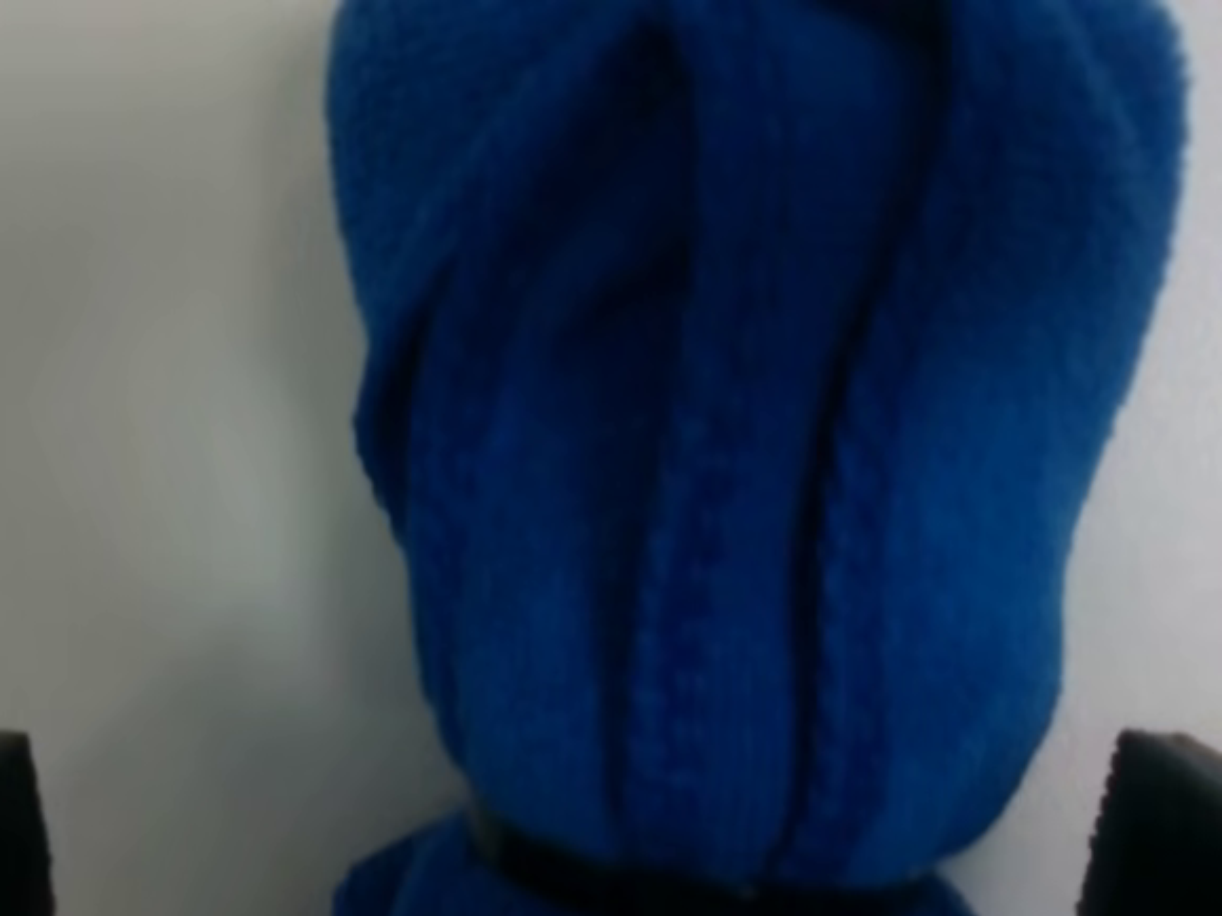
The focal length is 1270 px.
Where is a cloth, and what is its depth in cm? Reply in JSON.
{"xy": [760, 484], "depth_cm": 8.9}
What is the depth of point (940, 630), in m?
0.094
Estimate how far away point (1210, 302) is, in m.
0.137
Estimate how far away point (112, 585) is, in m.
0.153
